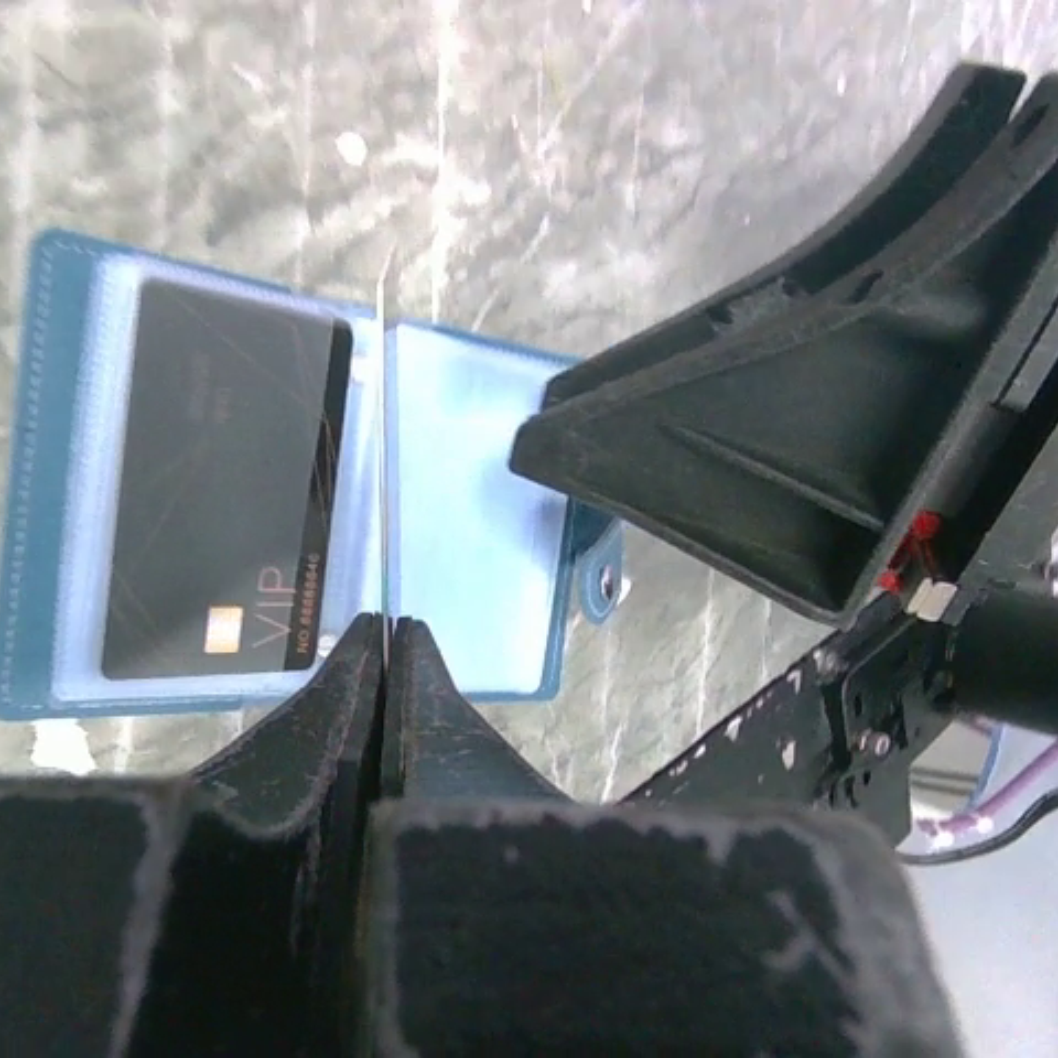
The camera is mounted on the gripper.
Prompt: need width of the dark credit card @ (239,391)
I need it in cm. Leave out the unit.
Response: 5.1

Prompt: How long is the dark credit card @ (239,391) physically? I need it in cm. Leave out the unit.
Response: 8.6

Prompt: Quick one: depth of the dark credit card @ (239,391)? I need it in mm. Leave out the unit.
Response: 196

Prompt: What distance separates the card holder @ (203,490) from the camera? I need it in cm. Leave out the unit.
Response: 19.3

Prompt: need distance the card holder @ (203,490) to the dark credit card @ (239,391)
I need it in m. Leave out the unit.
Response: 0.024

